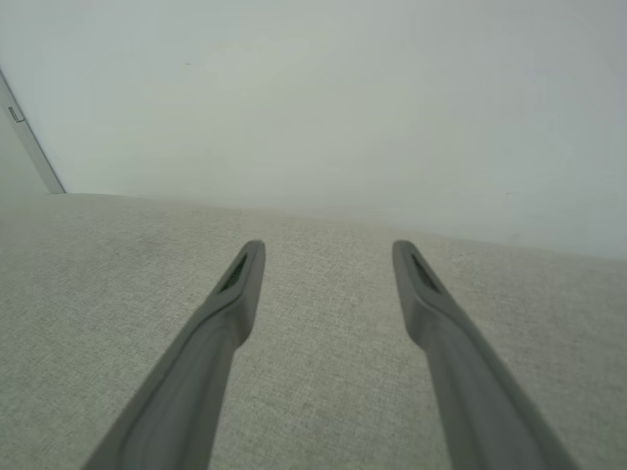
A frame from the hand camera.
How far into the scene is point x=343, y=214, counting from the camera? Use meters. 0.534 meters.
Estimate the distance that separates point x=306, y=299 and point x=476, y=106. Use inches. 12.7 inches.
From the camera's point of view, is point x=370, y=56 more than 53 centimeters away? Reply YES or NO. NO.
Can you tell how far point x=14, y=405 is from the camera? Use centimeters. 18.2 centimeters.
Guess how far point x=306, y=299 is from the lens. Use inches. 9.2 inches.
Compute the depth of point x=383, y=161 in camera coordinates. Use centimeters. 46.1 centimeters.
